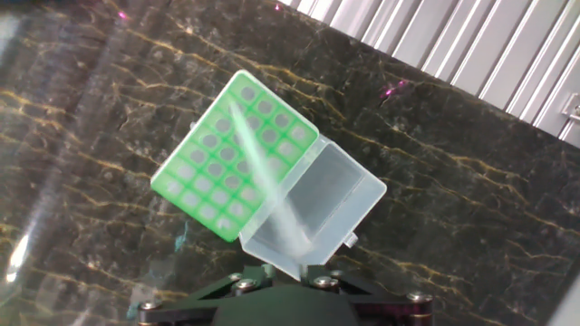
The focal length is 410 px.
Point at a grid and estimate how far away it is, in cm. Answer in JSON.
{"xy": [202, 179], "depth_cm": 34.4}
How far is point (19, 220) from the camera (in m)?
0.462
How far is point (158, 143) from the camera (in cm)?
46.2
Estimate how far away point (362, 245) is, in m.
0.503
